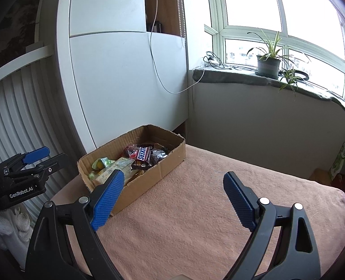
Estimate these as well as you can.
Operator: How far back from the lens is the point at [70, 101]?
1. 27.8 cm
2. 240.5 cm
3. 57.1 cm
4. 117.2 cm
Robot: 1
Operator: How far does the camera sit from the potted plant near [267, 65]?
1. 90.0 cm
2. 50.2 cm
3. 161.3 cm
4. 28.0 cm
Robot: 2
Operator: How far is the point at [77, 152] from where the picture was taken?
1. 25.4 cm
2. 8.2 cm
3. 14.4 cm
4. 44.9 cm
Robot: 4
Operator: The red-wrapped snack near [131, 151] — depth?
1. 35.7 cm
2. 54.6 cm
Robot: 1
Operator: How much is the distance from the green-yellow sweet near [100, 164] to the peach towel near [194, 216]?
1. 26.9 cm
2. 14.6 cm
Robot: 1
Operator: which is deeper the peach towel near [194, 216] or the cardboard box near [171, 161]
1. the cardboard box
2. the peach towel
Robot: 1
